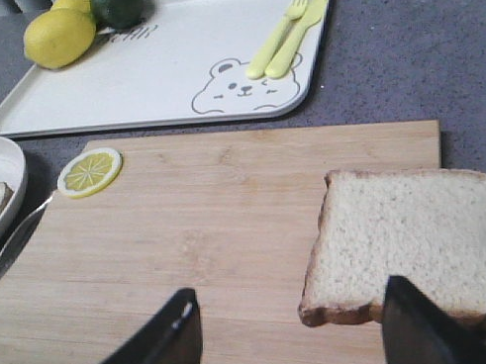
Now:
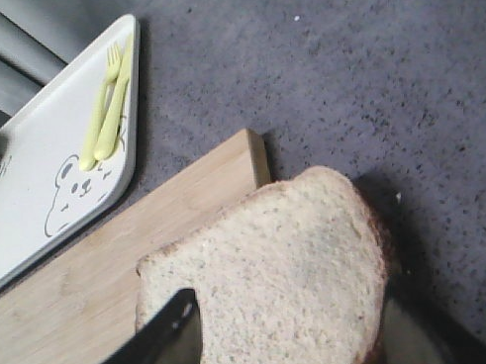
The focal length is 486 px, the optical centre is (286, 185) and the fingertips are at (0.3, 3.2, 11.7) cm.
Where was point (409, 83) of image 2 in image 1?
out of view
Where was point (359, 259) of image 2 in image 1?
out of view
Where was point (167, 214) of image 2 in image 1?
[344, 149]
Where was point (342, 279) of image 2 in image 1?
out of view
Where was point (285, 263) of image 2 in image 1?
[475, 227]
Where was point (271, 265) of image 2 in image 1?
[461, 224]
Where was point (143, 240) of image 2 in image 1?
[315, 157]
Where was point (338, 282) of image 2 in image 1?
out of view
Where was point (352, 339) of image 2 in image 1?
out of view
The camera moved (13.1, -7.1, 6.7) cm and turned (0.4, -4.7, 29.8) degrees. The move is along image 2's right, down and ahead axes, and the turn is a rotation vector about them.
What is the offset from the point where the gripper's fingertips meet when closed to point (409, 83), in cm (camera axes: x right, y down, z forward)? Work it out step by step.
Match in image 1: out of view, so can't triangulate
Depth ≈ 25.7 cm
Right of the camera = (x - centre x) · depth / focal length = (409 - 286) · 25.7 / 486 = 6.5 cm
Down from the camera = (y - centre y) · depth / focal length = (83 - 185) · 25.7 / 486 = -5.4 cm
From the fingertips = (right, down, depth) - fingertips = (6.5, -5.4, 25.7) - (0.3, 3.2, 11.7) = (6.2, -8.6, 14.0) cm
Between the fingers? no
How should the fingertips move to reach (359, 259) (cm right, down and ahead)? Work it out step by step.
Match in image 1: out of view, so can't triangulate
Depth ≈ 18.8 cm
Right of the camera = (x - centre x) · depth / focal length = (359 - 286) · 18.8 / 486 = 2.8 cm
Down from the camera = (y - centre y) · depth / focal length = (259 - 185) · 18.8 / 486 = 2.9 cm
From the fingertips = (right, down, depth) - fingertips = (2.8, 2.9, 18.8) - (0.3, 3.2, 11.7) = (2.5, -0.3, 7.1) cm
Between the fingers? no
